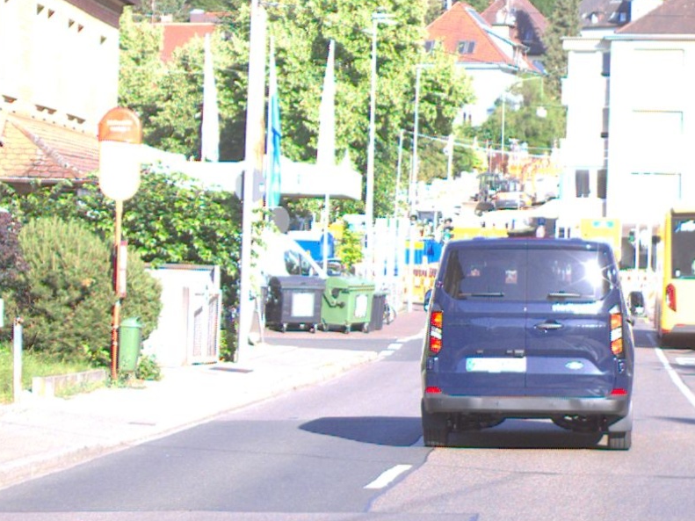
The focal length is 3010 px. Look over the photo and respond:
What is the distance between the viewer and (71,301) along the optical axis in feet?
130

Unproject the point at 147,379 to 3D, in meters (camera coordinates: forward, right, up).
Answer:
(39.68, -2.64, -1.55)

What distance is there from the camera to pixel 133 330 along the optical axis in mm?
39391

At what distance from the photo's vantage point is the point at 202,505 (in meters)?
21.2

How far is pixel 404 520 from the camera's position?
20.1 metres

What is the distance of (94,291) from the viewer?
3934 centimetres

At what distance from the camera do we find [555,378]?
27.1m

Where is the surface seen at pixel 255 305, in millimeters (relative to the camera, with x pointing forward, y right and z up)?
(51950, -1592, -772)

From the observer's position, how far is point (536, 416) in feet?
88.8

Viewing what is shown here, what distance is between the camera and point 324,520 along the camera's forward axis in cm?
2010

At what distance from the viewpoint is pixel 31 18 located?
2134 inches
